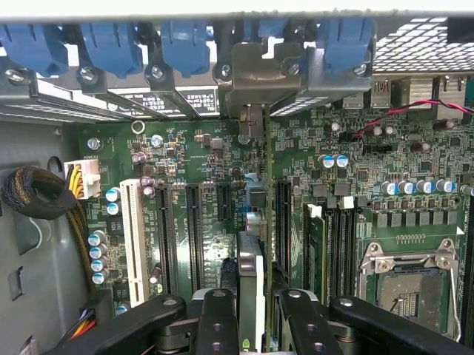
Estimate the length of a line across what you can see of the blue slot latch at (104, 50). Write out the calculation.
Real span: about 1.2 cm
Edges: (88, 55), (134, 42)
Span in pixels = sqrt((134 - 88)^2 + (55 - 42)^2) = 48 px
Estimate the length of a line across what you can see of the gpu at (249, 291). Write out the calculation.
Real span: about 1.1 cm
Edges: (238, 291), (263, 291)
Span in pixels = 263 - 238 = 25 px
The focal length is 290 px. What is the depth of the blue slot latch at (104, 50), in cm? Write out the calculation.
Distance = focal length * real span / span in pixels = 290 * 1.2 / 48 = 7.2 cm
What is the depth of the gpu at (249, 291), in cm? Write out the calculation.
Distance = focal length * real span / span in pixels = 290 * 1.1 / 25 = 12.8 cm
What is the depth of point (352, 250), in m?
0.21
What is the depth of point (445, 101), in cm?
17.2
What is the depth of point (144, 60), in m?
0.08
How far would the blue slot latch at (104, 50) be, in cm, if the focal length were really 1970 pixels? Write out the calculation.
Distance = focal length * real span / span in pixels = 1970 * 1.2 / 48 = 49.2 cm
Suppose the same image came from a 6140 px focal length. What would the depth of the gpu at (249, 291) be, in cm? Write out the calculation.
Distance = focal length * real span / span in pixels = 6140 * 1.1 / 25 = 270.2 cm
